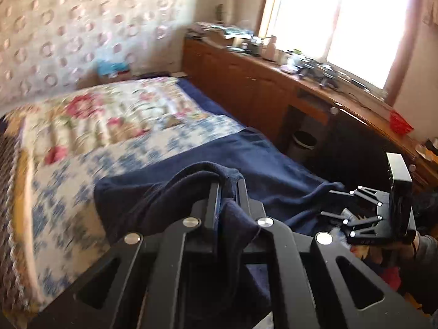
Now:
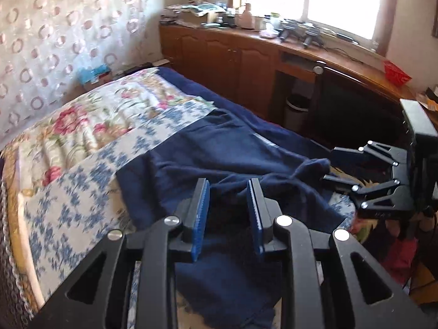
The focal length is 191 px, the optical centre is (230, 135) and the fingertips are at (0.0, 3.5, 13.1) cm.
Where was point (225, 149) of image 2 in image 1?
[255, 163]
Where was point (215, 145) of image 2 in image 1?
[246, 158]
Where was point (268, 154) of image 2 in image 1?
[290, 173]
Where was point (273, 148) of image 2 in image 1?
[296, 170]
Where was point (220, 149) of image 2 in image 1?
[250, 162]
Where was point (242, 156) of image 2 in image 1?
[269, 171]
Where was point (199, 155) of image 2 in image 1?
[231, 164]
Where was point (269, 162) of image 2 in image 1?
[291, 180]
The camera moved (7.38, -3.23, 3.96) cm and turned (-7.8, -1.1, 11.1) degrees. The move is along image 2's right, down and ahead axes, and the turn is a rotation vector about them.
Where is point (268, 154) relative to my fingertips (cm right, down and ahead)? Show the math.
Same point in image 1: (290, 173)
Lens distortion: too large to triangulate
Depth by eye ≈ 34.1 cm
Right of the camera = (x − centre x) × depth / focal length = (268 − 230) × 34.1 / 191 = 6.8 cm
Down from the camera = (y − centre y) × depth / focal length = (154 − 135) × 34.1 / 191 = 3.4 cm
From the fingertips = (right, down, depth) − fingertips = (6.8, 3.4, 34.1) − (0.0, 3.5, 13.1) = (6.8, -0.1, 21.0) cm
Between the fingers? no
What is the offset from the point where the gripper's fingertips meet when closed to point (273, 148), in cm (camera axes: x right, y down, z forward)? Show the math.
Same point in image 1: (296, 170)
Lens distortion: too large to triangulate
Depth by eye ≈ 35.0 cm
Right of the camera ≈ 8.1 cm
Down from the camera ≈ 2.4 cm
From the fingertips = (right, down, depth) − fingertips = (8.1, 2.4, 35.0) − (0.0, 3.5, 13.1) = (8.1, -1.1, 21.9) cm
Between the fingers? no
